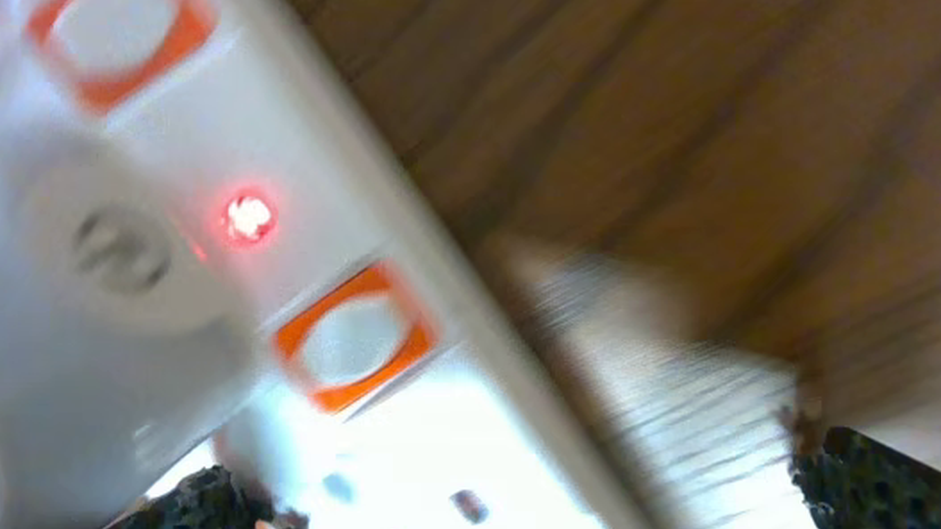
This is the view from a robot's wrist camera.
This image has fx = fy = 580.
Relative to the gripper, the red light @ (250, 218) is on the left.
